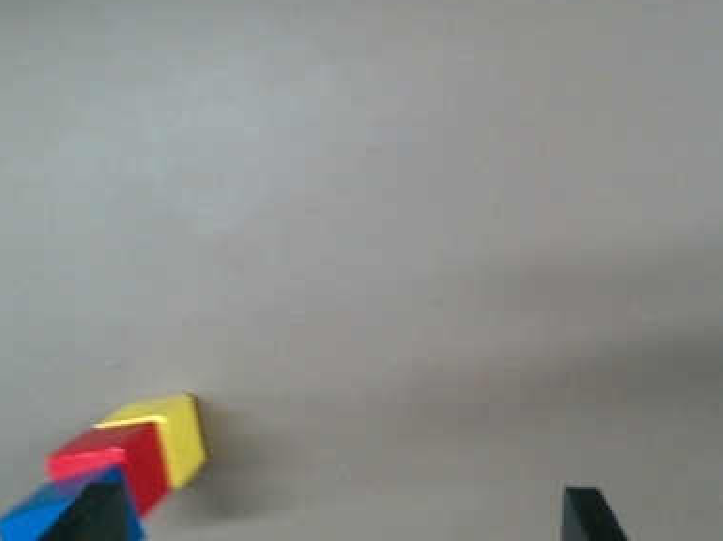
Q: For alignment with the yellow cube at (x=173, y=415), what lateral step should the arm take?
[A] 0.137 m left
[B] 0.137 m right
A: A
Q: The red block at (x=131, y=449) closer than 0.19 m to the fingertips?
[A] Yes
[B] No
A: B
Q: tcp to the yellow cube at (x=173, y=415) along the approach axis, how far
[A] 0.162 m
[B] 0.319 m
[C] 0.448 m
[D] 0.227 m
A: B
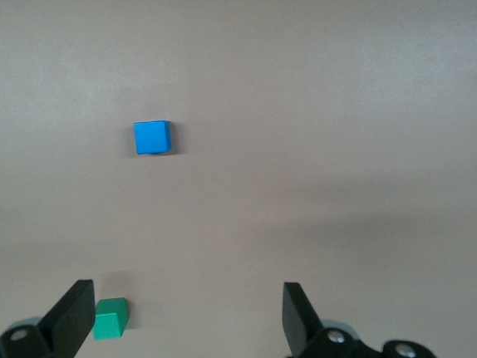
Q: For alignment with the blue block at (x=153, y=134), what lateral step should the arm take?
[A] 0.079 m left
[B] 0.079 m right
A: A
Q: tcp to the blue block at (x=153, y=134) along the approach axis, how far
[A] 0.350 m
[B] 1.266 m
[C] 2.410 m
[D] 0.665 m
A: A
